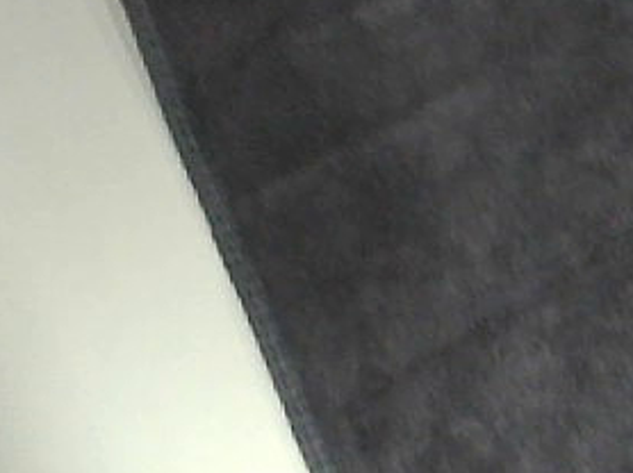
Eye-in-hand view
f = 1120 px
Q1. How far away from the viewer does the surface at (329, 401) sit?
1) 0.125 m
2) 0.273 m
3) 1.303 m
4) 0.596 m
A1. 2) 0.273 m

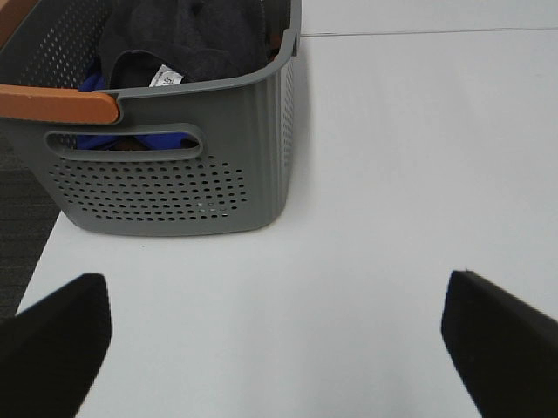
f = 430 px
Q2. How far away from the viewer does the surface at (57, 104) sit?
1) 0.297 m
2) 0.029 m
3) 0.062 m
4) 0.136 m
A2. 1) 0.297 m

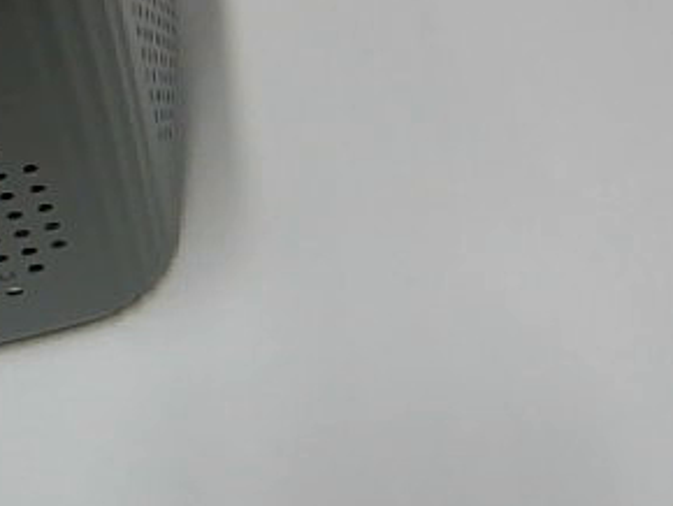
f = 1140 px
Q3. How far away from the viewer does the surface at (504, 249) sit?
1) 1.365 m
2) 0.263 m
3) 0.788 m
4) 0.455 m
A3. 4) 0.455 m

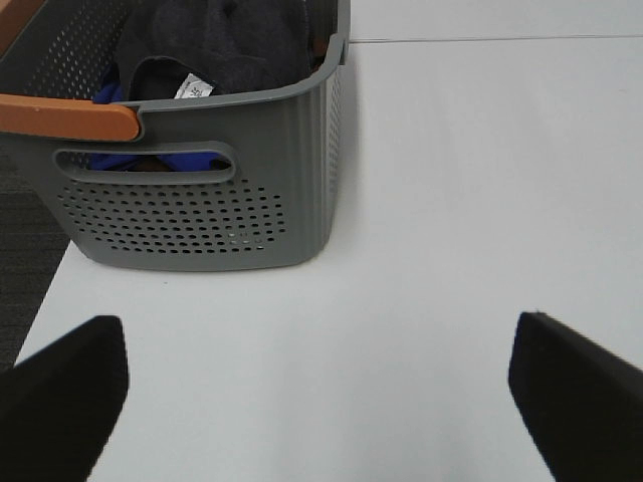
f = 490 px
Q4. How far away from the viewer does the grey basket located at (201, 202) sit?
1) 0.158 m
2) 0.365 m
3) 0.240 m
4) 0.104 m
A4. 2) 0.365 m

